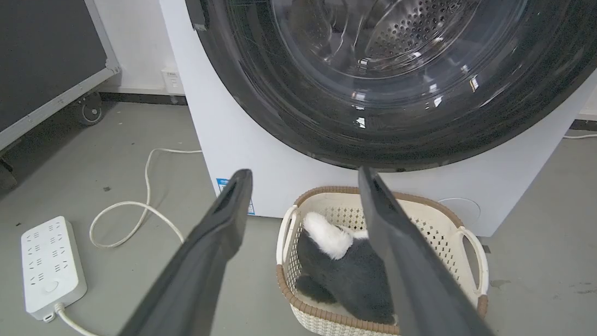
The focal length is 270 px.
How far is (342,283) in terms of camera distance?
436mm

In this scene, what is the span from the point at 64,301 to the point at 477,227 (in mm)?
833

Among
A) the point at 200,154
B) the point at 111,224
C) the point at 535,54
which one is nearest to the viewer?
the point at 535,54

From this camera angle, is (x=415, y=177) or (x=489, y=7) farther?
(x=415, y=177)

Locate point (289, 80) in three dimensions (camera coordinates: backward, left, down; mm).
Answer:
(-380, 14, -125)

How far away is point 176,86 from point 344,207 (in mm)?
878

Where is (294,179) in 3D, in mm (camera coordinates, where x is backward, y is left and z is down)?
(-527, 8, 23)

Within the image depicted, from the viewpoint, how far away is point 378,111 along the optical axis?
1.265 feet

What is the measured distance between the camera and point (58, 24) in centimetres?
80.9

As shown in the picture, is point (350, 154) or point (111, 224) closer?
point (350, 154)

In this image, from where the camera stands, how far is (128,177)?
80.4 cm

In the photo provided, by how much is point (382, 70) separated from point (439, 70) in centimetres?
8.2

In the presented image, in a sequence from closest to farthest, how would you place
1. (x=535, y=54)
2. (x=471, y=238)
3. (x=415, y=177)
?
1. (x=535, y=54)
2. (x=471, y=238)
3. (x=415, y=177)

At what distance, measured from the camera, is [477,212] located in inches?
20.15

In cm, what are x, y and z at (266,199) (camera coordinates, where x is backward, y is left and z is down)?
(-58.1, 7.0, 6.8)

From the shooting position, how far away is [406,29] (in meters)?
0.354

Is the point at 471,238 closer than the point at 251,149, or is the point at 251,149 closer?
the point at 471,238

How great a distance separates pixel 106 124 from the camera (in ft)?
3.429

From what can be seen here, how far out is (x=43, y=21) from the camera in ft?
2.509

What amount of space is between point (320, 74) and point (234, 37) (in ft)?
0.440

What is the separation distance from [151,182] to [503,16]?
86.1 cm

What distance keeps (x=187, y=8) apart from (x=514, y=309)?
726 mm

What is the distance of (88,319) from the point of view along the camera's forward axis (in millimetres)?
504
